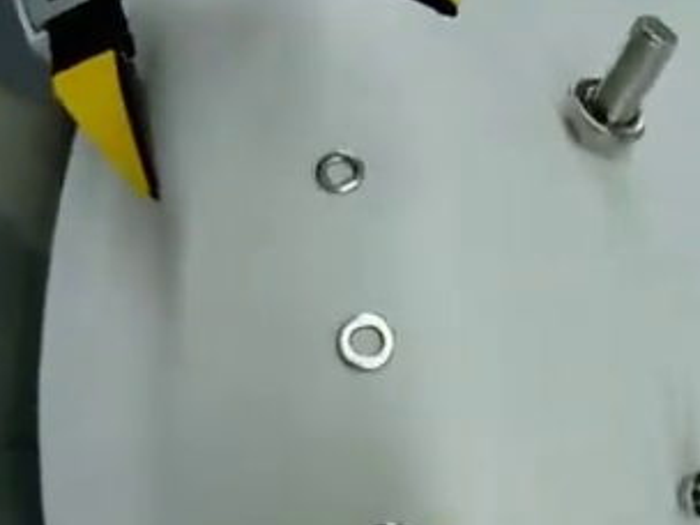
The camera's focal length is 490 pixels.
### Is the separation between pixel (x=196, y=5) and the camera under 50 cm?
a. Yes b. No
a. Yes

### Work out how far pixel (x=622, y=318) is from the camera's viewpoint.
a. 30 cm b. 16 cm
b. 16 cm

### Compute the depth of pixel (x=215, y=125) in camera coordinates.
a. 14 cm b. 21 cm
b. 21 cm

### Give the depth of pixel (x=622, y=143) relative to the camera.
a. 19 cm b. 36 cm
a. 19 cm

### Give me the range from the camera to pixel (x=298, y=109).
a. 21 cm b. 67 cm c. 37 cm d. 121 cm
a. 21 cm

### If I'm looking through this camera, how far away is pixel (x=192, y=100)?
a. 11 cm b. 3 cm c. 21 cm d. 5 cm
c. 21 cm

### How far does pixel (x=477, y=298) lie from the point of view of this shot?
a. 30 cm b. 17 cm c. 55 cm
b. 17 cm

### Q: distance between pixel (x=622, y=143) and pixel (x=192, y=100)?
a. 4 cm b. 19 cm c. 9 cm d. 2 cm
b. 19 cm

